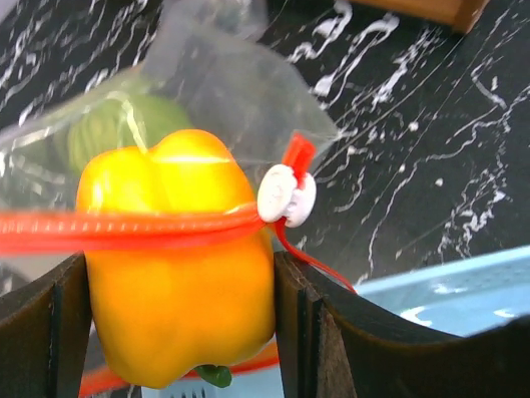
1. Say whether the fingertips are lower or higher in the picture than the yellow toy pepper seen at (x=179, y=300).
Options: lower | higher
higher
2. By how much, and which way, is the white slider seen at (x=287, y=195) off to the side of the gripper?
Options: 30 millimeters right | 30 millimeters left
30 millimeters right
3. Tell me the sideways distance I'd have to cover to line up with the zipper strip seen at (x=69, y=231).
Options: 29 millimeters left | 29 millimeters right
29 millimeters left
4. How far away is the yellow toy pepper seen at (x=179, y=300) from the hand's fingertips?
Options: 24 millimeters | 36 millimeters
36 millimeters
